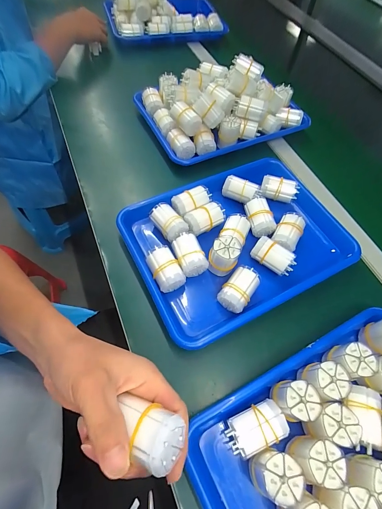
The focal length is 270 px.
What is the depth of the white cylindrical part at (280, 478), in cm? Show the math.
Endpoints: (255, 455), (300, 500)
Real size ~ 6.5 cm
Size in pixels = sqrt((300 - 255)**2 + (500 - 455)**2) = 64 px
Distance = focal length * real size / size in pixels = 270 * 6.5 / 64 = 27.4 cm
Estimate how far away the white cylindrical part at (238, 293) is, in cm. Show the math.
Endpoints: (252, 268), (227, 310)
Real size ~ 6.9 cm
Size in pixels = sqrt((252 - 227)**2 + (310 - 268)**2) = 49 px
Distance = focal length * real size / size in pixels = 270 * 6.9 / 49 = 38.0 cm
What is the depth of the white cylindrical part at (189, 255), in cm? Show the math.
Endpoints: (180, 234), (200, 274)
Real size ~ 6.7 cm
Size in pixels = sqrt((200 - 180)**2 + (274 - 234)**2) = 45 px
Distance = focal length * real size / size in pixels = 270 * 6.7 / 45 = 40.2 cm
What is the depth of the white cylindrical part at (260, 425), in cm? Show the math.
Endpoints: (228, 443), (283, 414)
Real size ~ 6.9 cm
Size in pixels = sqrt((283 - 228)**2 + (443 - 414)**2) = 62 px
Distance = focal length * real size / size in pixels = 270 * 6.9 / 62 = 30.0 cm
